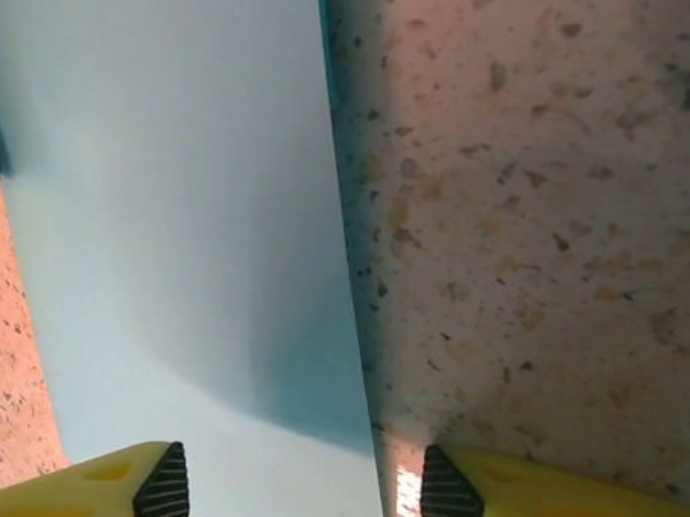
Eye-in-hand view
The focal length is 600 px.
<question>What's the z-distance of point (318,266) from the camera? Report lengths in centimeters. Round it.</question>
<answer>9 cm</answer>
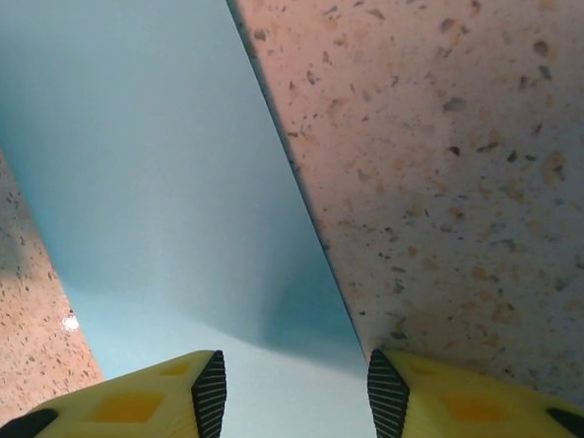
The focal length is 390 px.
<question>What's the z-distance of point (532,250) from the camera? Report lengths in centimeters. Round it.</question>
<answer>7 cm</answer>
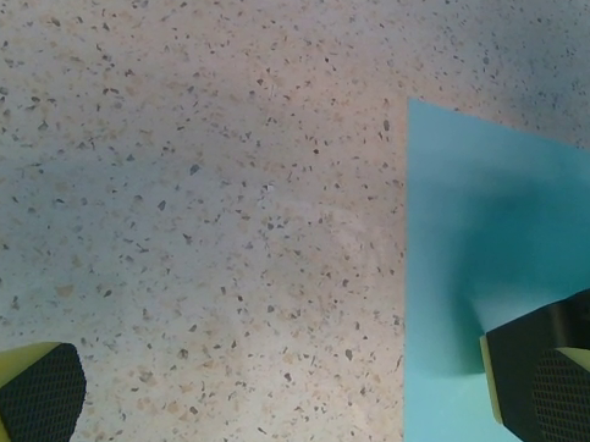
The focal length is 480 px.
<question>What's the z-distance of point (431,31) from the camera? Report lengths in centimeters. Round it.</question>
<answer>25 cm</answer>
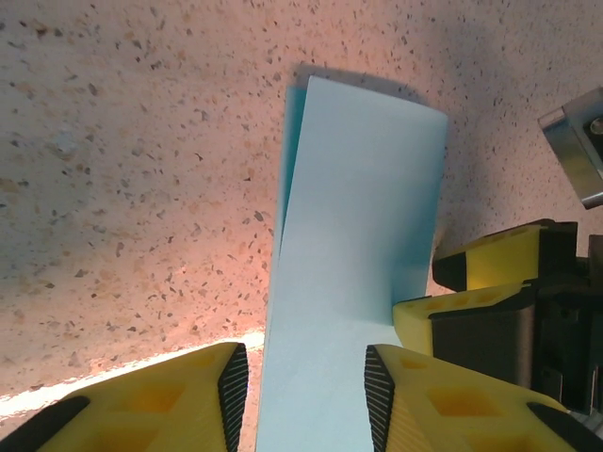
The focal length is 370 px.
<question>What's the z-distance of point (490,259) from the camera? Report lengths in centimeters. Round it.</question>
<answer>21 cm</answer>
